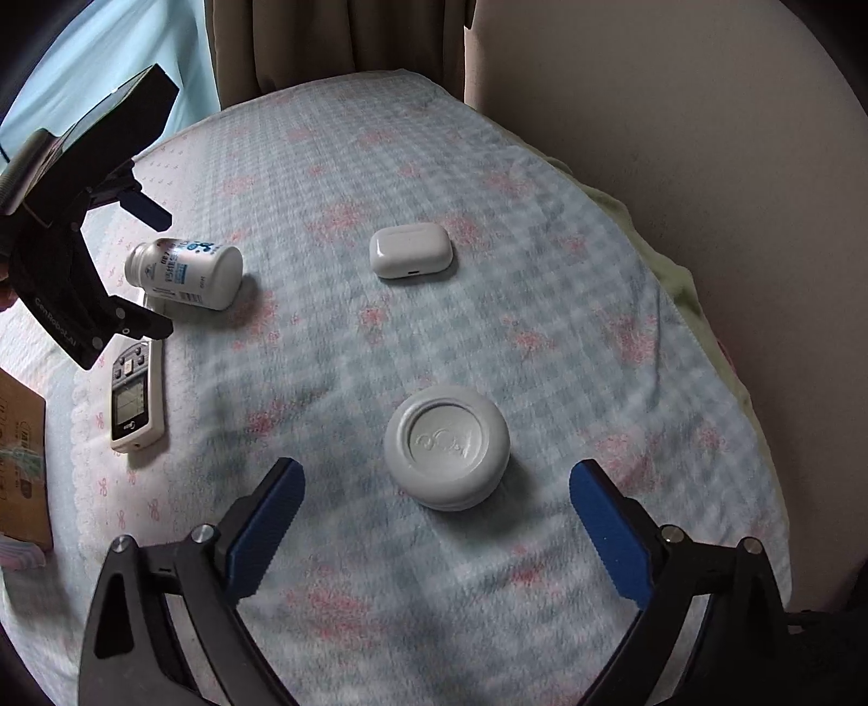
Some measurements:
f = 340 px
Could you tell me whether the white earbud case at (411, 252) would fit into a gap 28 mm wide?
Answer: no
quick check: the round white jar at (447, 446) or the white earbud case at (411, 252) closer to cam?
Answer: round white jar
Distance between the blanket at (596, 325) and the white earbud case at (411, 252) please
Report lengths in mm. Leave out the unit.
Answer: 141
